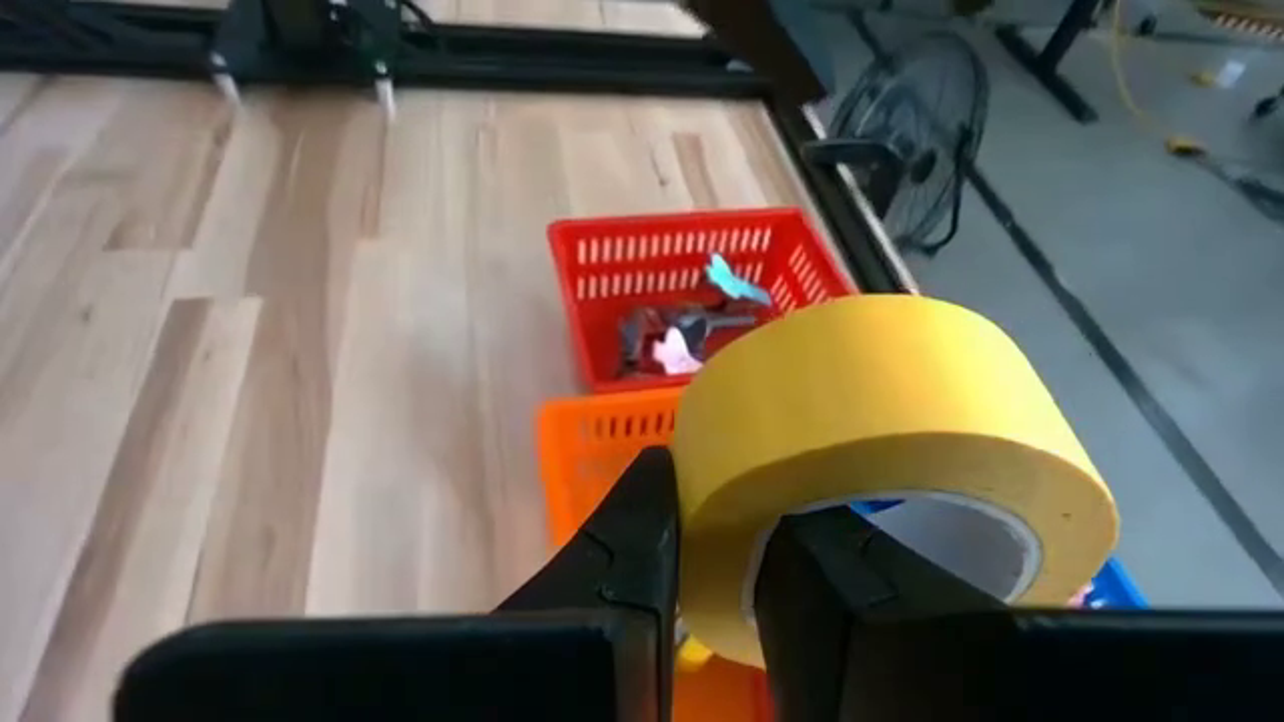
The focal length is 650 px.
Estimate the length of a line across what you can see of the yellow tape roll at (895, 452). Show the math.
Actual span ≈ 4.9 cm
Edges: (680, 505), (1070, 427)
Span in the image = √((1070 - 680)² + (505 - 427)²) = 398 px
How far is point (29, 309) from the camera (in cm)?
33.0
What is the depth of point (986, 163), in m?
2.29
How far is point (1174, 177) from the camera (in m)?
2.43
